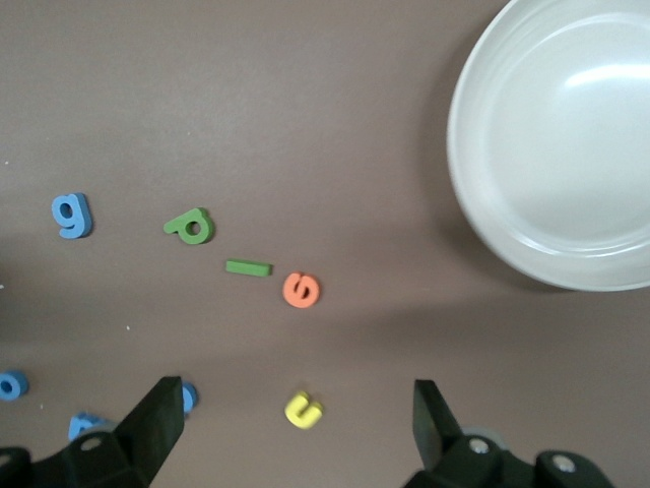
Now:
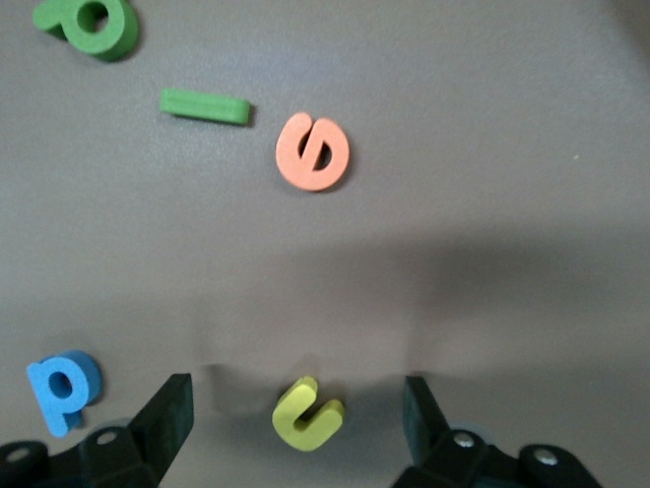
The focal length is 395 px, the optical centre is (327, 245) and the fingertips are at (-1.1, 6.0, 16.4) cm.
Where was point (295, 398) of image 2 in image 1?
[295, 402]
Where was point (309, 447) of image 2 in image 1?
[306, 427]
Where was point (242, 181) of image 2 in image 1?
[266, 302]
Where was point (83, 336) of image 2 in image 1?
[188, 374]
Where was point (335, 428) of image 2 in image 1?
[319, 417]
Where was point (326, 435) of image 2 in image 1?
[314, 420]
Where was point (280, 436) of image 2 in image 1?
[290, 420]
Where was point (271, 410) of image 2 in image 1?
[284, 407]
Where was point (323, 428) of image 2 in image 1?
[311, 416]
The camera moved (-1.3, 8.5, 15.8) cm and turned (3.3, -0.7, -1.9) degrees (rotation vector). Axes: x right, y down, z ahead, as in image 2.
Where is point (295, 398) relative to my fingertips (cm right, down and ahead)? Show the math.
In image 1: (295, 402)
Lens distortion: small
Without the rotation = (295, 402) rotated by (-3.3, 0.7, 1.9) degrees = (293, 428)
Shift in y = 428 - 398 = 30 px
Pixels from centre = 428 - 245 = 183 px
Depth = (focal length · move down - pixels from centre · move ahead) / shift = (395 · 8.5 - 183 · 15.8) / 30 = (3357.5 - 2891.4) / 30 = 466.1 / 30 = 15.5 cm
Right of the camera = (x - centre x) · depth / focal length = (295 - 327) · 15.5 / 395 = -1.3 cm
Down from the camera = (y - centre y) · depth / focal length = (398 - 245) · 15.5 / 395 = 6.0 cm
From the fingertips = (right, down, depth) - fingertips = (-1.3, 6.0, 15.5) - (-1.1, 6.0, 16.4) = (-0.2, 0.0, -0.9) cm
Between the fingers? yes
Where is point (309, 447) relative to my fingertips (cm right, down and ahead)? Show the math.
In image 1: (306, 427)
Lens distortion: small
Without the rotation = (306, 427) rotated by (-3.3, 0.7, 1.9) degrees = (304, 454)
Shift in y = 454 - 447 = 7 px, too small to triangulate
Depth ≈ 15.1 cm
Right of the camera = (x - centre x) · depth / focal length = (309 - 327) · 15.1 / 395 = -0.7 cm
Down from the camera = (y - centre y) · depth / focal length = (447 - 245) · 15.1 / 395 = 7.7 cm
From the fingertips = (right, down, depth) - fingertips = (-0.7, 7.7, 15.1) - (-1.1, 6.0, 16.4) = (0.4, 1.7, -1.3) cm
Between the fingers? maybe
